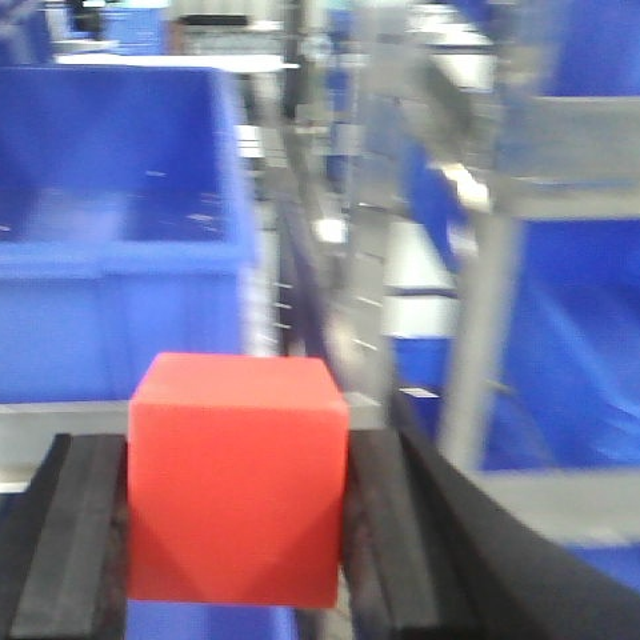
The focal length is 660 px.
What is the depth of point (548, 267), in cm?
101.9
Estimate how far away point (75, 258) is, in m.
0.470
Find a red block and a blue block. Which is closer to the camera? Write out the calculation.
Red block: pixel (240, 439), depth ≈ 9.9 cm
Blue block: pixel (39, 230), depth ≈ 81.8 cm
Depths: 9.9 < 81.8
Answer: red block
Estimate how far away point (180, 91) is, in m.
0.846
